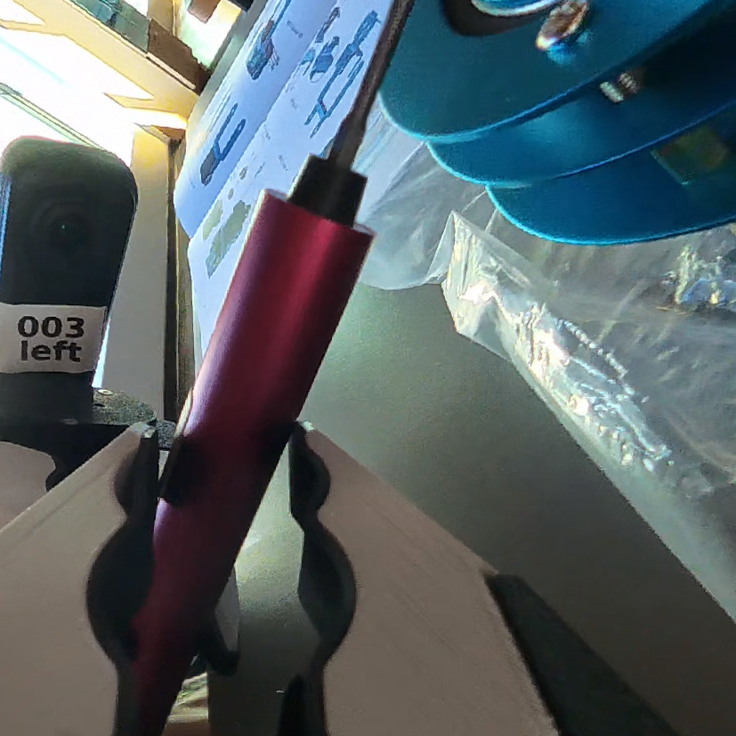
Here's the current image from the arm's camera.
<question>camera distance: the point at (294, 287) less than the point at (409, 288)?</question>
<answer>Yes</answer>
<question>Tell me how far into the scene the point at (180, 373) sits, measured from the camera. Report lengths in inches. Leave out the unit.</question>
<answer>106.2</answer>
<question>Where along the depth axis is the point at (54, 192), counting from the camera (inches)? Leave out the unit.</question>
<answer>8.9</answer>
